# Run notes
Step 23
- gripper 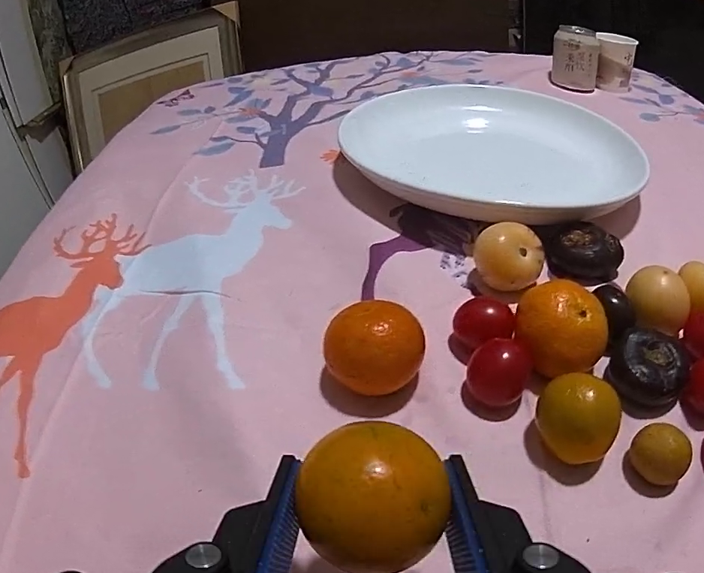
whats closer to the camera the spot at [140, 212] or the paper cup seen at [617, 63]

Should be the spot at [140, 212].

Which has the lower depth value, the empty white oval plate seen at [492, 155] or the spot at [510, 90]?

The empty white oval plate seen at [492, 155], by the look of it.

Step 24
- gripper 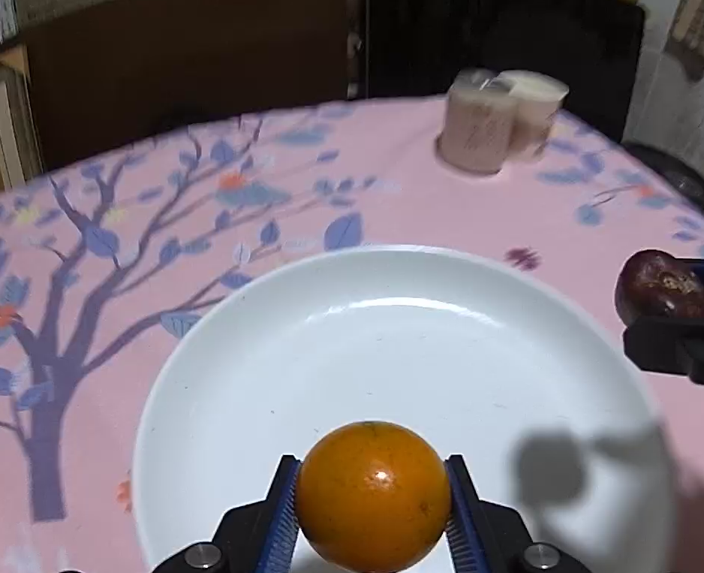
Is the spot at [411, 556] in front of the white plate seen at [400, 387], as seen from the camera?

Yes.

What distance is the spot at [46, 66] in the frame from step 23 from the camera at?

That's 1.239 m.

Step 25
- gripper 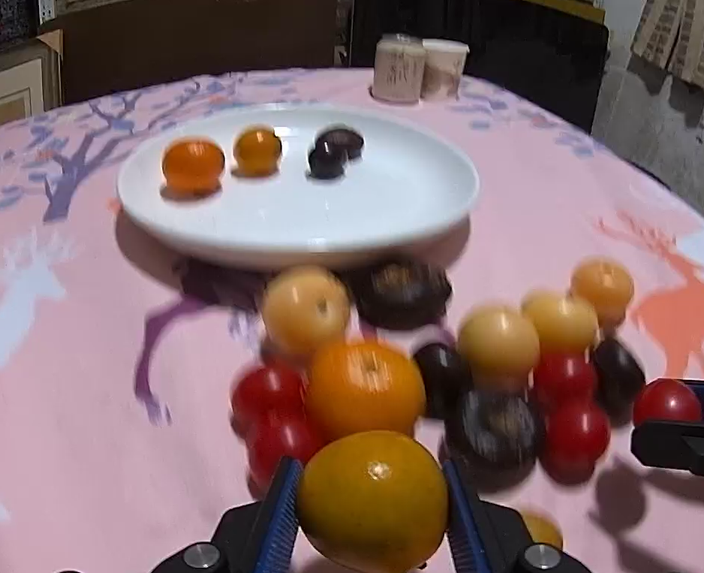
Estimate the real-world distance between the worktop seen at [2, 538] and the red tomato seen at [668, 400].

roughly 0.264 m

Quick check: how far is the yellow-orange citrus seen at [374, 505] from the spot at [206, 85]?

Estimated: 0.653 m.

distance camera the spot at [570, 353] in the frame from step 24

0.245 m.

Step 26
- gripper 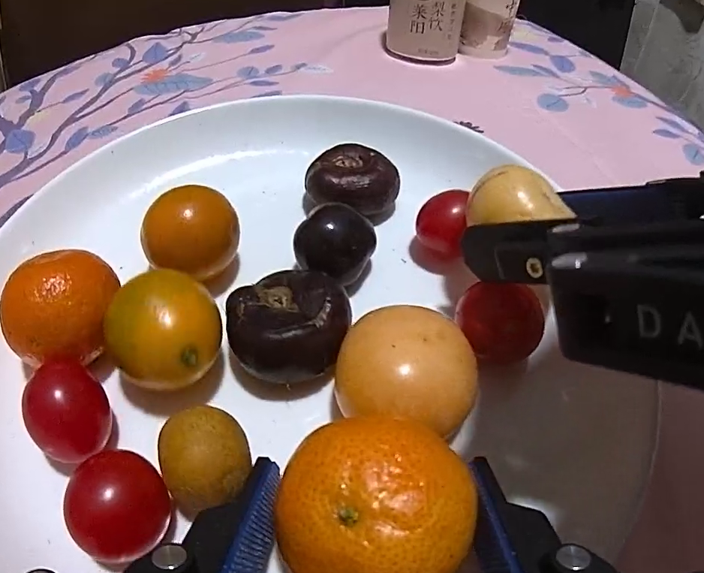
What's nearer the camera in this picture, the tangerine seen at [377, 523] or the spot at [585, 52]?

The tangerine seen at [377, 523] is closer.

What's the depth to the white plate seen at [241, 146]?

Estimated at 0.227 m.

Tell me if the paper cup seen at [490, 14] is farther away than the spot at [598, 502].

Yes.

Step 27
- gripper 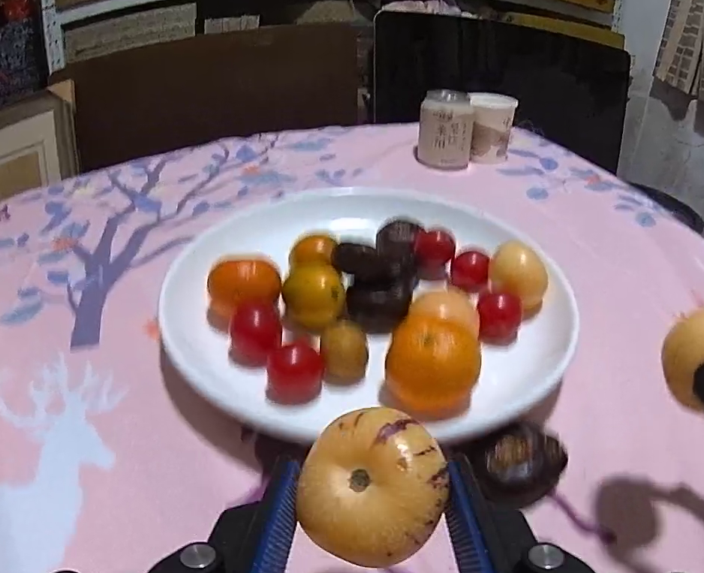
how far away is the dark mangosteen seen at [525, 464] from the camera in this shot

Looks like 0.185 m.

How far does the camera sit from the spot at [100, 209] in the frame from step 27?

Looks like 0.453 m.

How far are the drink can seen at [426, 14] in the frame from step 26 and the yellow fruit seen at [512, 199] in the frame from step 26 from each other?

My estimate is 0.283 m.

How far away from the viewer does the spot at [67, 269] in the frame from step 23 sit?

About 0.312 m.

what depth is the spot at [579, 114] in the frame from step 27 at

1.443 m.

